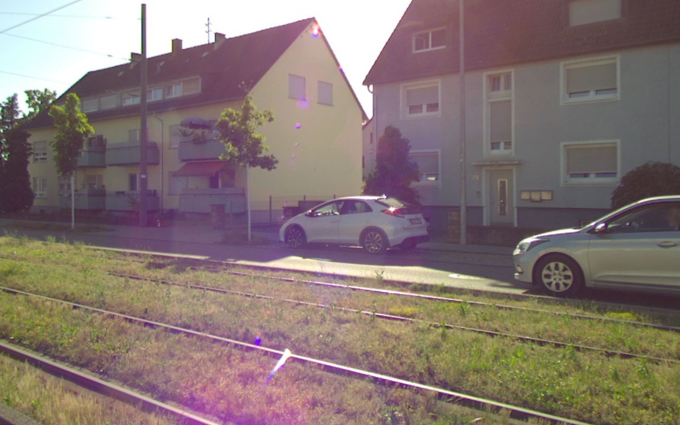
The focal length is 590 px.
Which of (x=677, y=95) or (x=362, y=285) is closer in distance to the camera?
(x=362, y=285)

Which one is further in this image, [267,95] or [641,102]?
[267,95]

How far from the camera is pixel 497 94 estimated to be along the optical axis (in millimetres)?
23348

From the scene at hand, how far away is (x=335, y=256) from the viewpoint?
637 inches

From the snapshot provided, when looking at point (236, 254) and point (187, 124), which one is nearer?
point (236, 254)

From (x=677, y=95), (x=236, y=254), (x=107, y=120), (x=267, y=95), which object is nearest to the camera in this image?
(x=236, y=254)

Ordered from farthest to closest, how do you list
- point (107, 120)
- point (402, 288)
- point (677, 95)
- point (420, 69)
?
1. point (107, 120)
2. point (420, 69)
3. point (677, 95)
4. point (402, 288)

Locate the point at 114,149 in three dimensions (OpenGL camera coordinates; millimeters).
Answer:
(-15038, 4087, -38031)

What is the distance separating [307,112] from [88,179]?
16.8 meters

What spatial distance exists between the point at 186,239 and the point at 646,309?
16985 mm

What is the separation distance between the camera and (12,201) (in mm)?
38626

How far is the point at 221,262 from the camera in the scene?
1429 centimetres

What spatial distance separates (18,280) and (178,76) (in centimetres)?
3131

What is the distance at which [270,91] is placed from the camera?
32375 mm

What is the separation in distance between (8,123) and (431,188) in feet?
103

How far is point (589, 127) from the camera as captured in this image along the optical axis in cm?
2117

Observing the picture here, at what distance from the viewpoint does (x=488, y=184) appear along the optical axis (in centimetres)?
2354

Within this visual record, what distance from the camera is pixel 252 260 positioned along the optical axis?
49.9 ft

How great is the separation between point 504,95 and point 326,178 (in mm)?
15520

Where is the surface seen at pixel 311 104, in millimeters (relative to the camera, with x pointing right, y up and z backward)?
(-1778, 6359, -35449)

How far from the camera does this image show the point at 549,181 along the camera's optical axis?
22.0 meters

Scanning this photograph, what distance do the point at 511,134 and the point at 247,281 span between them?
50.1ft

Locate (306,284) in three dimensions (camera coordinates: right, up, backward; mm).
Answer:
(-589, -1186, -10168)
